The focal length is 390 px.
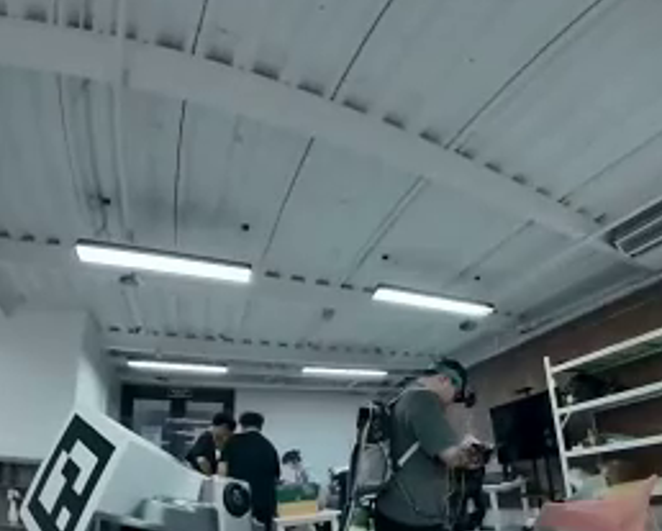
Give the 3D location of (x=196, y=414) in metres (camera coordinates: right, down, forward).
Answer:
(-2.001, 1.970, 5.651)

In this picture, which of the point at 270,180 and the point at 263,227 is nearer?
the point at 270,180

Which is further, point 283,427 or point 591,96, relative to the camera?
point 283,427

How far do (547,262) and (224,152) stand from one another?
2.62 meters

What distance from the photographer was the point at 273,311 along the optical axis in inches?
179.47

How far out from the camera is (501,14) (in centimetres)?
155.0

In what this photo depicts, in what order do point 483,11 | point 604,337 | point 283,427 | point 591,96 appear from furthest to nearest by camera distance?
point 283,427, point 604,337, point 591,96, point 483,11

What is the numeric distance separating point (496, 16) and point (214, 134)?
1.65 m

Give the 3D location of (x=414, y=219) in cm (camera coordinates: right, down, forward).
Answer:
(60.8, -36.1, 299.4)

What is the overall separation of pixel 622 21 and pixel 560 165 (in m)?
1.06

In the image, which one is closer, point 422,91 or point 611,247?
point 422,91

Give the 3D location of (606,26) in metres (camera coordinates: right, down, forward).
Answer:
(1.130, -1.218, 1.419)

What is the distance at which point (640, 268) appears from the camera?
2.94 meters

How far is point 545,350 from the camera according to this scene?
156.63 inches

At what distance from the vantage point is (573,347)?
11.742 feet

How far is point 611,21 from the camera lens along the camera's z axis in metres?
1.39

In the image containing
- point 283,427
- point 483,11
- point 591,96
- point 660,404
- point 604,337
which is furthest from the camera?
point 283,427

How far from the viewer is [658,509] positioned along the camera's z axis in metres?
2.14

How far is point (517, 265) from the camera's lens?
3.43 metres

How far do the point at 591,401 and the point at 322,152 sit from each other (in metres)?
2.94

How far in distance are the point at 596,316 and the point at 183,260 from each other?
3.78 metres

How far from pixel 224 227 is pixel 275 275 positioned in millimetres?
813

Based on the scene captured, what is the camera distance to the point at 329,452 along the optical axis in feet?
16.57
